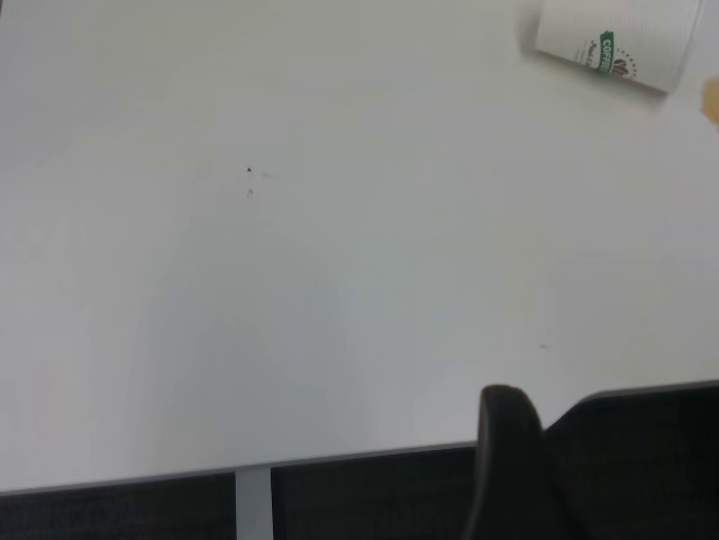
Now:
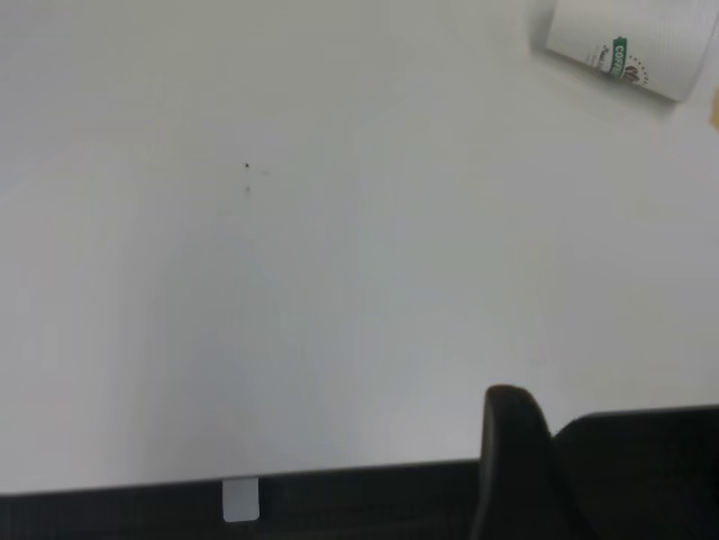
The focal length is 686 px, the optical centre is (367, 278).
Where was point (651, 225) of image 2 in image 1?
[648, 210]
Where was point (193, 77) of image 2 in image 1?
[198, 89]
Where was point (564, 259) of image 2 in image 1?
[564, 245]
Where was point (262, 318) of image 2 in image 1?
[269, 312]
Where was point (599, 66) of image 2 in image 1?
[588, 63]
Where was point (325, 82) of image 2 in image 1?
[324, 89]
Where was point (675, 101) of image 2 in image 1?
[665, 92]
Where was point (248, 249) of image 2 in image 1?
[254, 247]
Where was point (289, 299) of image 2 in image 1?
[295, 293]
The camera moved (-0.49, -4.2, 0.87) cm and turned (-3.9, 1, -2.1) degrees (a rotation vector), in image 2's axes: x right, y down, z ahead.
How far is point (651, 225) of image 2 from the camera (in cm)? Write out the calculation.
In image 1: (648, 210)
Lens distortion: small
With the camera's turn undone = (648, 210) rotated by (3.9, -1, 2.1) degrees = (640, 173)
Parallax in y = 173 − 225 = -52 px
Pixels from centre = 173 − 278 = -105 px
Depth = (focal length × move down − pixels from centre × move ahead) / parallax = (686 × (-4.2) − (-105) × 0.87) / (-52) = (-2881.2 − (-91.35)) / (-52) = -2789.85 / (-52) = 53.7 cm
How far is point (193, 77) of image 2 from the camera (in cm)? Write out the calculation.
In image 1: (198, 89)
Lens distortion: small
With the camera's turn undone = (198, 89) rotated by (3.9, -1, 2.1) degrees = (190, 30)
Parallax in y = 30 − 77 = -47 px
Pixels from centre = 30 − 278 = -248 px
Depth = (focal length × move down − pixels from centre × move ahead) / parallax = (686 × (-4.2) − (-248) × 0.87) / (-47) = (-2881.2 − (-215.76)) / (-47) = -2665.44 / (-47) = 56.7 cm
